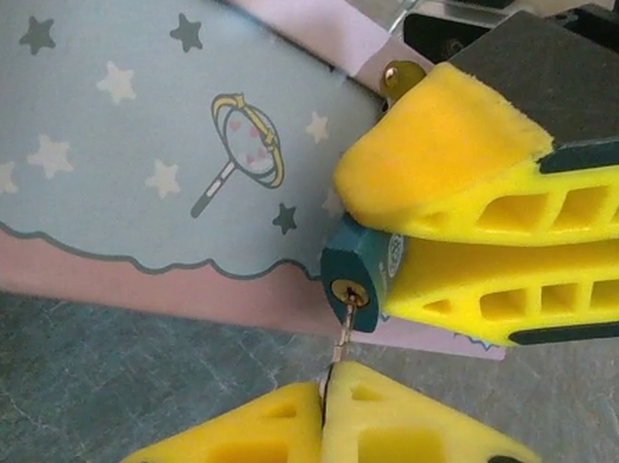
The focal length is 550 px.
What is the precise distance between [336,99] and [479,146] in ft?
0.125

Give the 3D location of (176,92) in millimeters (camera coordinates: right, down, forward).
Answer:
(-24, -25, 96)

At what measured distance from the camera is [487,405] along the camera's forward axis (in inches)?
12.26

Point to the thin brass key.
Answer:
(343, 340)

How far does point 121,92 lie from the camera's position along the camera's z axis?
0.090 meters

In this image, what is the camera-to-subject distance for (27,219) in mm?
86

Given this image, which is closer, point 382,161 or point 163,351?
point 382,161

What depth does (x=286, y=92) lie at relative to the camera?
0.366 feet

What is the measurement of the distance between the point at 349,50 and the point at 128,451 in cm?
15.1

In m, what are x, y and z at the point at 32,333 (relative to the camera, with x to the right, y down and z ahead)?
(-0.097, 0.036, 0.195)

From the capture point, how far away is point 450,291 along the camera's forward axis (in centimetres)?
11.2

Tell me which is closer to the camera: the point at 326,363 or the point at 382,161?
the point at 382,161

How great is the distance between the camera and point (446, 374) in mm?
309

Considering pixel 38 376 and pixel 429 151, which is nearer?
pixel 429 151

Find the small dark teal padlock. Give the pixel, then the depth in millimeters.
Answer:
(357, 265), 99 millimeters

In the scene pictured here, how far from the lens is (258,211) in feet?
0.361

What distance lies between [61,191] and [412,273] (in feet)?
0.226

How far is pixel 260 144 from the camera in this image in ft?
0.356
